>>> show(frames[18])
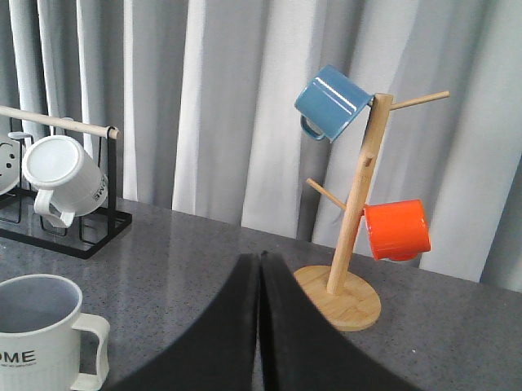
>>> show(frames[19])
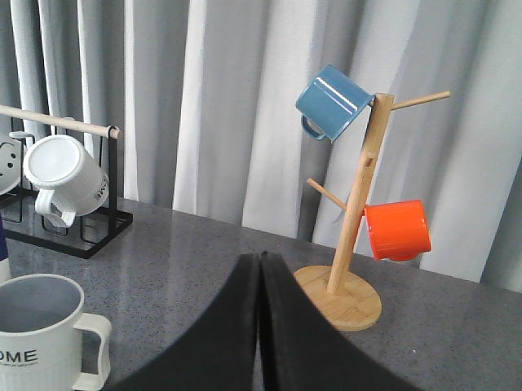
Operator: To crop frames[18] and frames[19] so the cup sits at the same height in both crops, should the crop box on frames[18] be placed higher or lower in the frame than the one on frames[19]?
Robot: higher
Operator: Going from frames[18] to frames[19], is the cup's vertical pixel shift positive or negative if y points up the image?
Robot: negative
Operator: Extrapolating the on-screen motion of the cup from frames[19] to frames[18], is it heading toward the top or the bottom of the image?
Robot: the top
